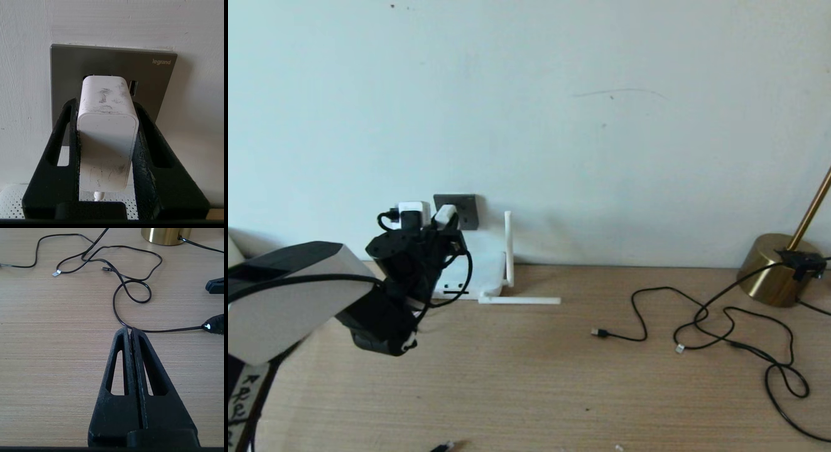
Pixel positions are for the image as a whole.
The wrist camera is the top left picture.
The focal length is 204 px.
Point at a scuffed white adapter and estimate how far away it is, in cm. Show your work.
Pixel: (107, 124)
Edges: (78, 133), (136, 135)
Size in the image = sqrt((136 - 78)^2 + (135 - 133)^2) = 58 px
Physical size: about 2.8 cm
Depth = focal length * physical size / size in the image = 204 * 2.8 / 58 = 9.8 cm
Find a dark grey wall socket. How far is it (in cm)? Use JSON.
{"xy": [79, 65], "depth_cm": 14.3}
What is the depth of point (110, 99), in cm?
10.5
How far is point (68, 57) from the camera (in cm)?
14.0
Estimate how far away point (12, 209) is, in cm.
20.1
